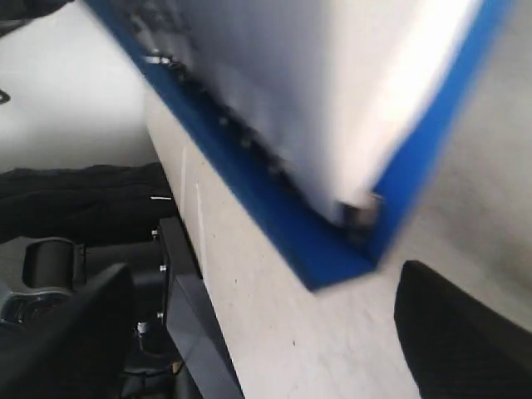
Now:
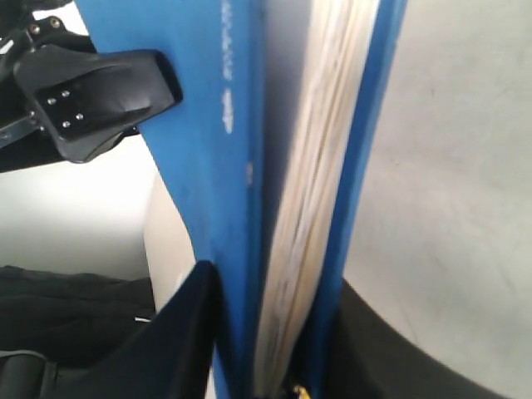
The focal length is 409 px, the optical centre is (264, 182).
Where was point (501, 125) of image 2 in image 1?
out of view
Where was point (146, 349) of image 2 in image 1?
on the gripper
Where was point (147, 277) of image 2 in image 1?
[156, 162]
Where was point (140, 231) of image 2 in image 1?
[141, 123]
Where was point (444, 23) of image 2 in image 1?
out of view
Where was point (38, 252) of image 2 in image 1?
[47, 154]
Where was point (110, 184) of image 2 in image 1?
[100, 75]
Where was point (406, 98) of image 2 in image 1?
out of view
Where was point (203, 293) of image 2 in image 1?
on the gripper
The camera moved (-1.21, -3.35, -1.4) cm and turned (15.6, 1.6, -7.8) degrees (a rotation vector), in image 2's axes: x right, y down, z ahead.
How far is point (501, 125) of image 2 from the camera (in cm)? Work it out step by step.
In image 1: out of view, so can't triangulate
Depth ≈ 14.2 cm
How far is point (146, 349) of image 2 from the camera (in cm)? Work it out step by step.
In image 1: it moves with the camera, so can't triangulate
Depth ≈ 7.4 cm
